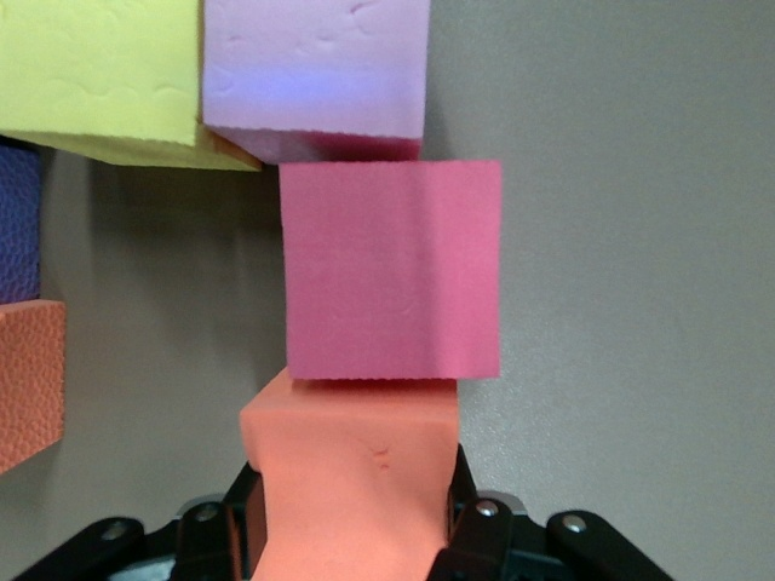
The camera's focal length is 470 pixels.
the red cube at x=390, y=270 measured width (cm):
5.7
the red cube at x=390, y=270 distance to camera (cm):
12.7
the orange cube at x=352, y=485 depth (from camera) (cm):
12.8
